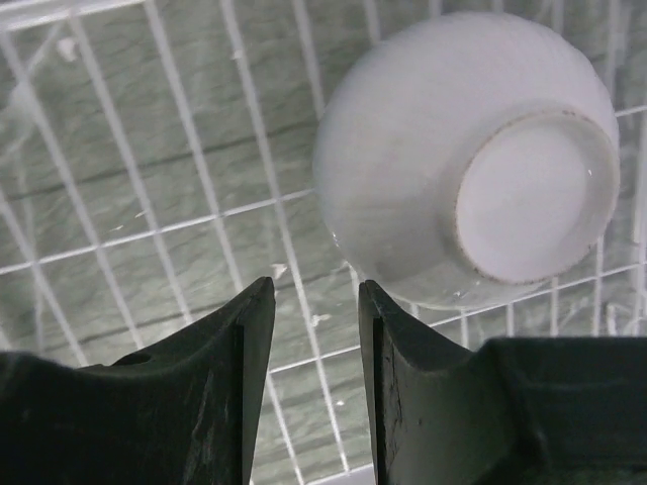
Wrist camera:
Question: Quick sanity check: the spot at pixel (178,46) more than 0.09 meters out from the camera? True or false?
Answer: True.

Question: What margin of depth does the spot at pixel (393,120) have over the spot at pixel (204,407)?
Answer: 0.068 meters.

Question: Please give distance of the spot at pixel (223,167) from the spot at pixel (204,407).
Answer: 0.161 meters.

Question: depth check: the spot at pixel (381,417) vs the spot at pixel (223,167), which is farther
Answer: The spot at pixel (223,167).

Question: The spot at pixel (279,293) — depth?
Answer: 0.236 meters.

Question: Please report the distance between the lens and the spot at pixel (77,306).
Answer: 0.220 meters.

